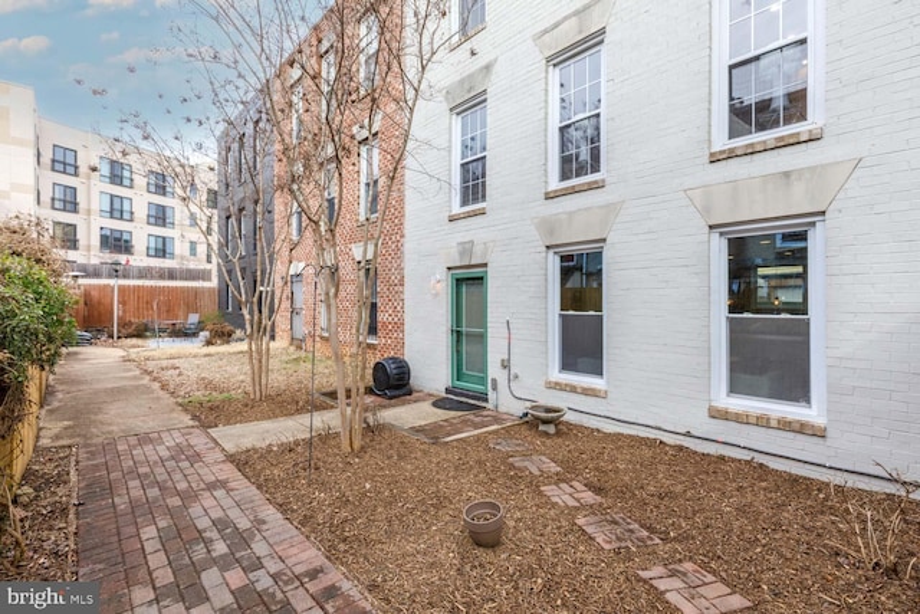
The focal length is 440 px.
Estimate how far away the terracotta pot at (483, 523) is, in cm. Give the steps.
Endpoints: (484, 499), (484, 547)
Actual span ≈ 32.6 cm
Span in the image = 547 - 499 = 48 px
Depth = focal length · actual span / span in the image = 440 · 32.6 / 48 = 298.8 cm
